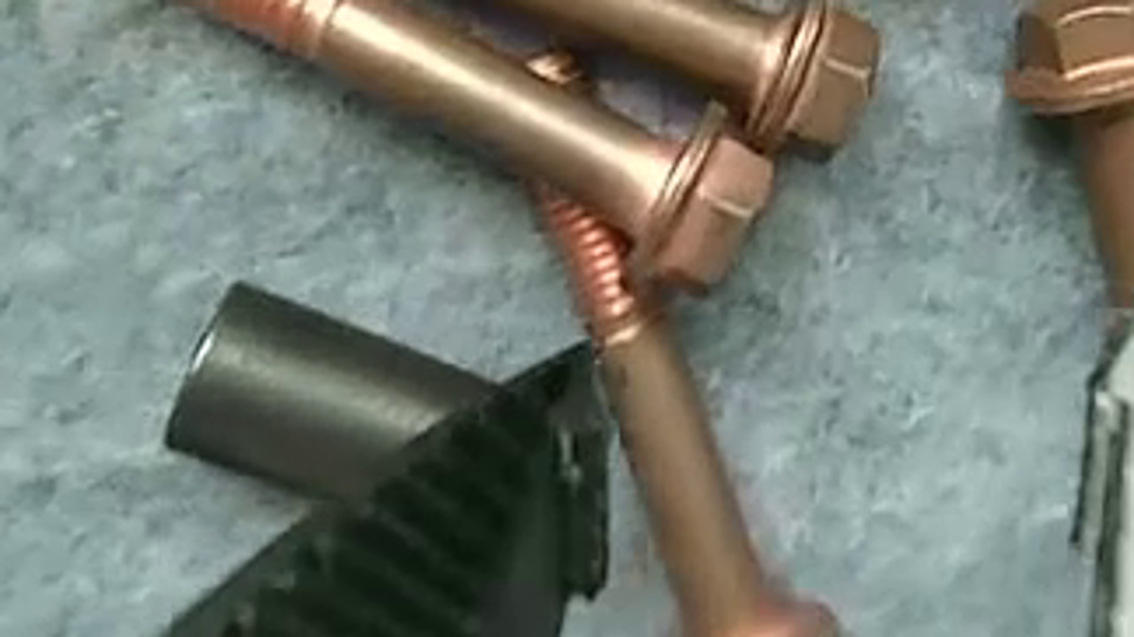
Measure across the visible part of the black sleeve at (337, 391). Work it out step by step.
Actual span ≈ 1.7 cm
Opposite edges: (299, 493), (361, 329)
Span in the image = √((361 − 299)² + (493 − 329)²) = 175 px
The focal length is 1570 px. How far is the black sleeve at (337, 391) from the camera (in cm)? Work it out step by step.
Distance = focal length × actual span / span in the image = 1570 × 1.7 / 175 = 15.3 cm
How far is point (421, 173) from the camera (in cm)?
16.8
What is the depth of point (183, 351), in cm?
16.5
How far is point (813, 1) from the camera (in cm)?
15.5
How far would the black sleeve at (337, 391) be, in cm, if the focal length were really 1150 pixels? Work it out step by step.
Distance = focal length × actual span / span in the image = 1150 × 1.7 / 175 = 11.2 cm
